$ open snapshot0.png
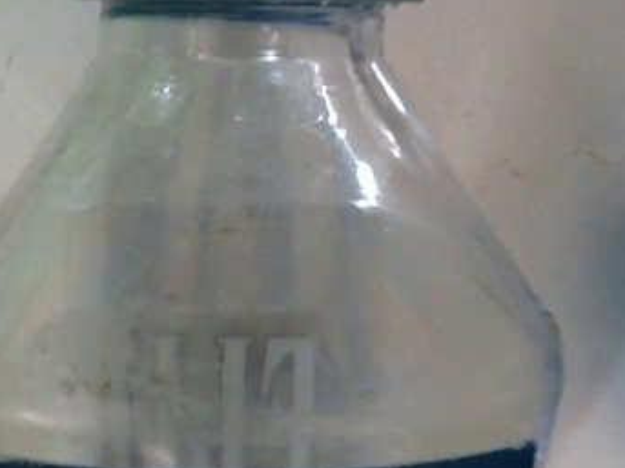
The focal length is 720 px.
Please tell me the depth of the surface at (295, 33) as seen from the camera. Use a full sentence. The depth at the surface at (295, 33) is 6.3 cm.
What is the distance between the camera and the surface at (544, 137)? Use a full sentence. The camera's distance to the surface at (544, 137) comes out to 10.4 cm.
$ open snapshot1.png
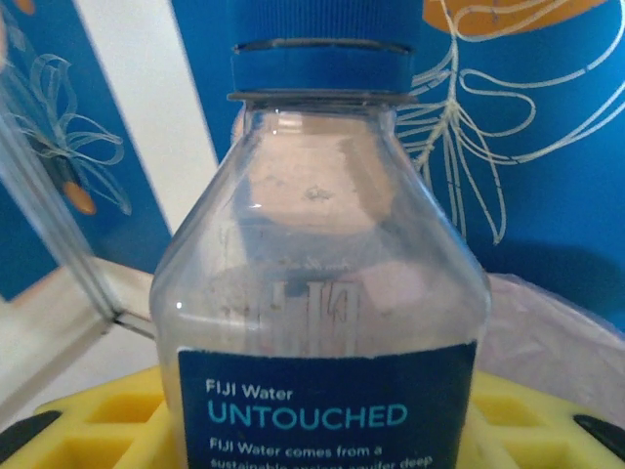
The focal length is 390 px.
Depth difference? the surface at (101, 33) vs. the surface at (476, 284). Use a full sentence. In this image, the surface at (101, 33) is behind the surface at (476, 284) by roughly 32.2 cm.
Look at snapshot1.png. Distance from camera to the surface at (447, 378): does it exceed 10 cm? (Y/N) N
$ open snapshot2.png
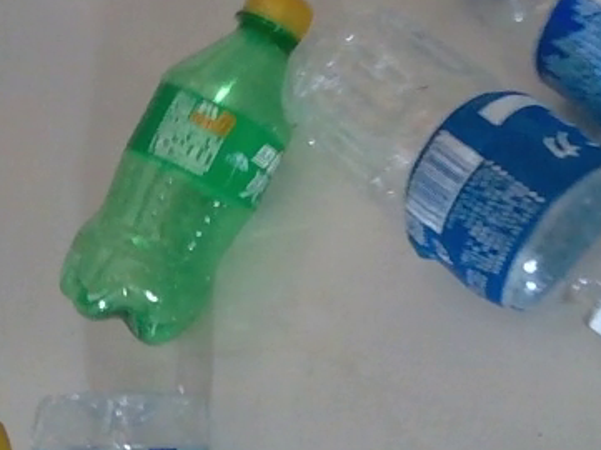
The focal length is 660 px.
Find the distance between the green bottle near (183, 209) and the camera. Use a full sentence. The estimated depth of the green bottle near (183, 209) from the camera is 26.4 cm.
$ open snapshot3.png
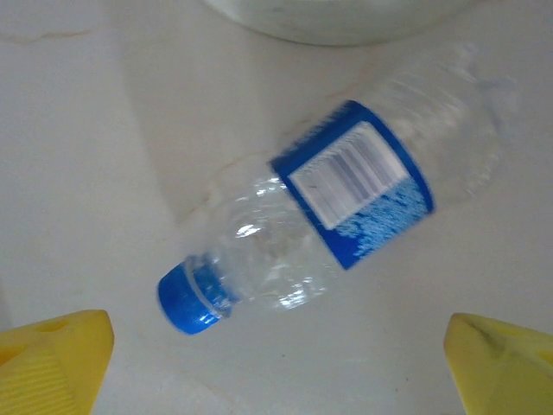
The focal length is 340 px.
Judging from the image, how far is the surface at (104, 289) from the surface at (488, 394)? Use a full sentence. Between the surface at (104, 289) and the surface at (488, 394), the distance is 17.0 cm.
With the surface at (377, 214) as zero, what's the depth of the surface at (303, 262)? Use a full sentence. From the viewpoint, the surface at (303, 262) is farther than the surface at (377, 214) by approximately 3.1 cm.
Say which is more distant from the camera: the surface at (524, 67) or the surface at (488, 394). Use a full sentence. Out of the surface at (524, 67) and the surface at (488, 394), the one further from the camera is the surface at (524, 67).
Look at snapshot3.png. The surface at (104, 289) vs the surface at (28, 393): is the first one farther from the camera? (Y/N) Y
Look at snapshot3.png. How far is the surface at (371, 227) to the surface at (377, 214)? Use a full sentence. The distance separating the surface at (371, 227) and the surface at (377, 214) is roughly 0.5 cm.
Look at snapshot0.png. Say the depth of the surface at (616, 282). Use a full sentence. Relative to the camera, the surface at (616, 282) sits at a depth of 11.3 cm.
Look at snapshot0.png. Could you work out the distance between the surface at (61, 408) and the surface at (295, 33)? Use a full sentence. As the crow flies, the surface at (61, 408) to the surface at (295, 33) is 3.7 cm.
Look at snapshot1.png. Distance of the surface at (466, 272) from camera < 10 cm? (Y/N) Y
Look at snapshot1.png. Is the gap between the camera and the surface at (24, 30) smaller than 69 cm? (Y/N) Y
